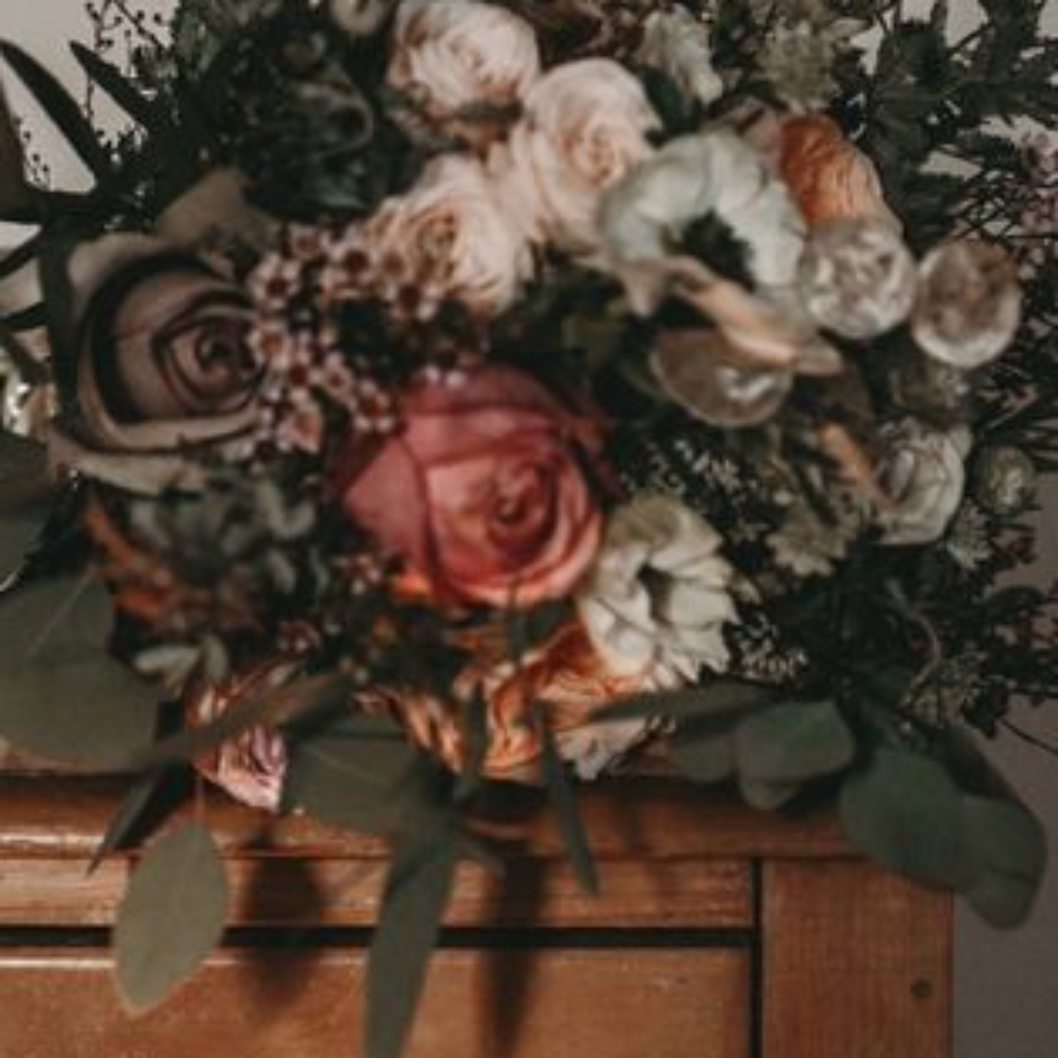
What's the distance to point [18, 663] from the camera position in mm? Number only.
639

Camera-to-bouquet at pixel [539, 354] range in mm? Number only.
630

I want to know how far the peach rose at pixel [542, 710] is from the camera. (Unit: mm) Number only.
632

